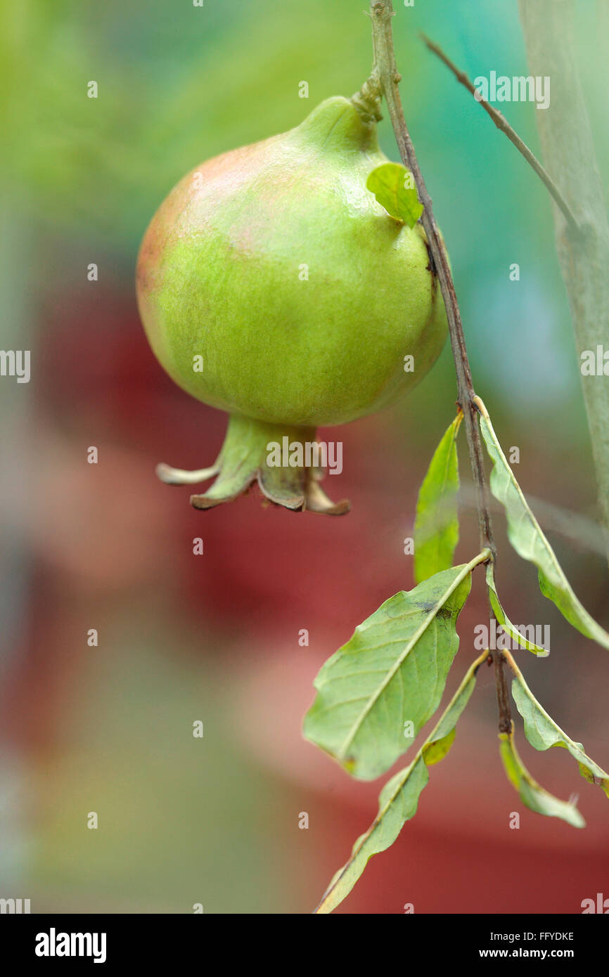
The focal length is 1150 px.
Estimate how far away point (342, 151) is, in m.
0.26
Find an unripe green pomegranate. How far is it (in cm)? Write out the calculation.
Pixel: (286, 299)
Edge pixels: (266, 495), (322, 102)
Size in pixels = √((322 − 266)² + (495 − 102)²) = 397 px
Actual size ≈ 8.5 cm
Distance = focal length × actual size / size in pixels = 1150 × 8.5 / 397 = 24.6 cm
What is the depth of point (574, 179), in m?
0.26
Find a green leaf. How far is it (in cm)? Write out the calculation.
Pixel: (400, 796)
Edge pixels: (320, 914), (486, 651)
Size in pixels = √((486 − 320)² + (914 − 651)²) = 311 px
Actual size ≈ 6.5 cm
Distance = focal length × actual size / size in pixels = 1150 × 6.5 / 311 = 24.0 cm
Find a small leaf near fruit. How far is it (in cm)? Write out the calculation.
Pixel: (396, 192)
Edge pixels: (377, 166), (415, 223)
Size in pixels = √((415 − 377)² + (223 − 166)²) = 69 px
Actual size ≈ 1.4 cm
Distance = focal length × actual size / size in pixels = 1150 × 1.4 / 69 = 23.3 cm
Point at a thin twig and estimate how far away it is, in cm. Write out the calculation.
Pixel: (506, 132)
Edge pixels: (424, 34), (577, 228)
Size in pixels = √((577 − 424)² + (228 − 34)²) = 247 px
Actual size ≈ 5.4 cm
Distance = focal length × actual size / size in pixels = 1150 × 5.4 / 247 = 25.1 cm
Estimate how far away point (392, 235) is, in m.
0.24
